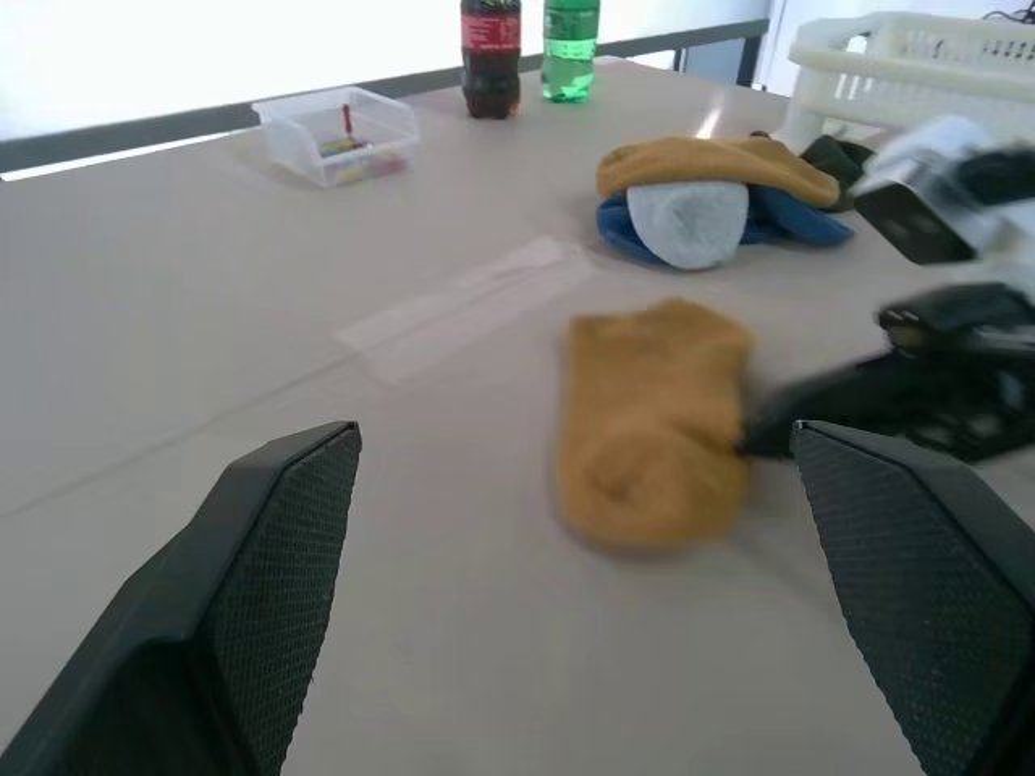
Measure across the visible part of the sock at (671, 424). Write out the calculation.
Real size ≈ 7.4 cm
Opposite edges: (563, 421), (739, 427)
Apparent size = √((739 - 563)² + (427 - 421)²) = 176 px
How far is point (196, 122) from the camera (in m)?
0.70
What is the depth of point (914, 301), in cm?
20.9
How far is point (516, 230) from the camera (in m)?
0.45
